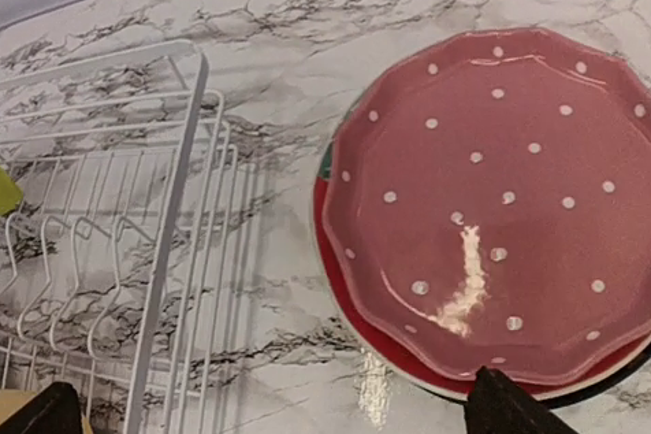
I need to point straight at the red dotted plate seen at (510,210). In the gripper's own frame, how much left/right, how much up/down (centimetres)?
12.2 cm to the right, then 2.2 cm down.
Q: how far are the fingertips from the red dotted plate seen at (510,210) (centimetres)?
About 17.3 cm.
